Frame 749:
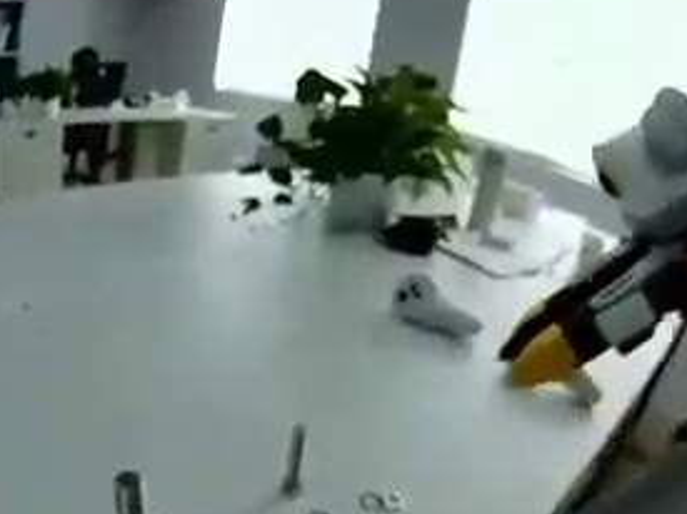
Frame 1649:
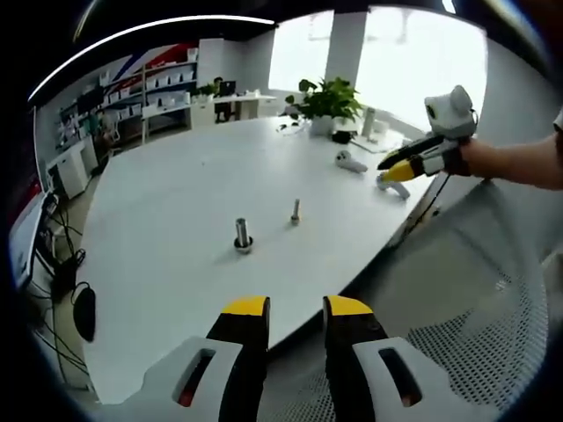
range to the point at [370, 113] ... 1.030 meters
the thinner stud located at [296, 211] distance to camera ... 0.409 meters
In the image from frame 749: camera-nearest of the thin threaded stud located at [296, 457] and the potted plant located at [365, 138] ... the thin threaded stud
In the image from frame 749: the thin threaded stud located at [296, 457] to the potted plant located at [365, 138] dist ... 0.769 meters
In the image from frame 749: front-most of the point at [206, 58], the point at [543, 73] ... the point at [543, 73]
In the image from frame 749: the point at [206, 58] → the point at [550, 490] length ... 4.626 meters
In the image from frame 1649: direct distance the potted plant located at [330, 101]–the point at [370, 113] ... 0.374 meters
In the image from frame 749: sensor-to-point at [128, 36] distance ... 4.967 meters
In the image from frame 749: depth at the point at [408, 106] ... 1.042 meters
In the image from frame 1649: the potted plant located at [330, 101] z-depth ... 0.843 meters
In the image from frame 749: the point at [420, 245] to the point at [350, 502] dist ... 0.712 meters
